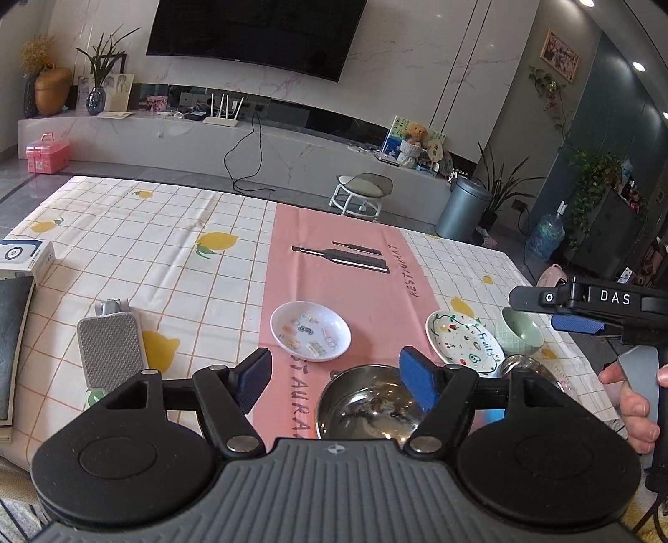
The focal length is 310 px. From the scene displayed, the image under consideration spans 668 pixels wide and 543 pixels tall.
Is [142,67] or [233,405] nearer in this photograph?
[233,405]

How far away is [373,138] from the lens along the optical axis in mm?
1947

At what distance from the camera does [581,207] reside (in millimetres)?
2190

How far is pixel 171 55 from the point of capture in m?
1.298

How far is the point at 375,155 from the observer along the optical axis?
1.846m

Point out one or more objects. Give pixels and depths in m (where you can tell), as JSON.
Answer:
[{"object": "dark tablet", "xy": [13, 318]}, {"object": "stool", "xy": [363, 194], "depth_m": 1.575}, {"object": "small white sticker plate", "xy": [311, 336], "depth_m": 0.371}, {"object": "white box", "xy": [25, 255]}, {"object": "grey perforated stand", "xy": [109, 351], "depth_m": 0.220}]

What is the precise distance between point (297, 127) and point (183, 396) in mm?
2010

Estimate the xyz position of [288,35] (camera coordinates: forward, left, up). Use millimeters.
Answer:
(1357, 265, 1377)

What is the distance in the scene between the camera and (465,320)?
491 mm

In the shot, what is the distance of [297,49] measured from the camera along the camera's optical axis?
1.420m

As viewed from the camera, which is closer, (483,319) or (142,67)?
(483,319)

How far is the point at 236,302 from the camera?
38.7 cm

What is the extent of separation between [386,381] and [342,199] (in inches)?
59.91

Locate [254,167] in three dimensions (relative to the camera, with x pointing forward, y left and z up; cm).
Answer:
(168.4, 46.4, 64.5)

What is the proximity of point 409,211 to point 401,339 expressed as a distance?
5.506 feet

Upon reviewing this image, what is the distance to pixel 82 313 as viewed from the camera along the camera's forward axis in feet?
0.919

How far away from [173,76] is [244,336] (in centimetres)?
195.2

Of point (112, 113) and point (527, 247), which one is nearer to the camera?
point (112, 113)
